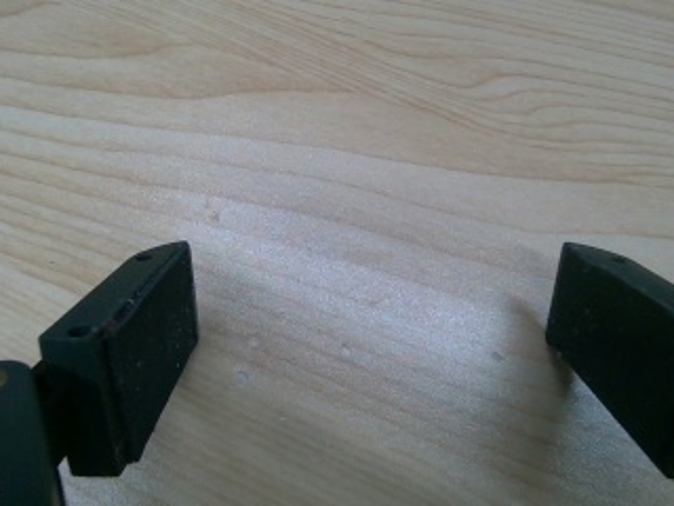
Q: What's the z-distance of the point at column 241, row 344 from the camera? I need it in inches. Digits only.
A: 3.9
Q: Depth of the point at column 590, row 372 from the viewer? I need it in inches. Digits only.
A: 3.1
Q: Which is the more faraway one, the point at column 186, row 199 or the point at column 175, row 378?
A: point at column 186, row 199
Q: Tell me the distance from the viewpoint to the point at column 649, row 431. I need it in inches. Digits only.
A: 2.6
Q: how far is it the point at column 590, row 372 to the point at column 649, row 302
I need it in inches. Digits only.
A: 0.7
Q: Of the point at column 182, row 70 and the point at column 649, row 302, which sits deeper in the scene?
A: point at column 182, row 70
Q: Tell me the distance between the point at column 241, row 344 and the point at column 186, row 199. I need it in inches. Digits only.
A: 1.6
